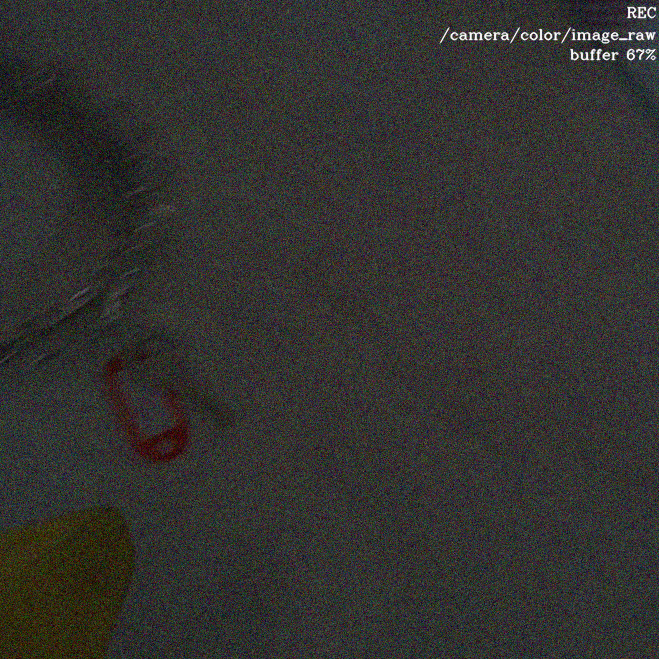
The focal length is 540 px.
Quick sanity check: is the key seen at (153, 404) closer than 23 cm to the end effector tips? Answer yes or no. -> yes
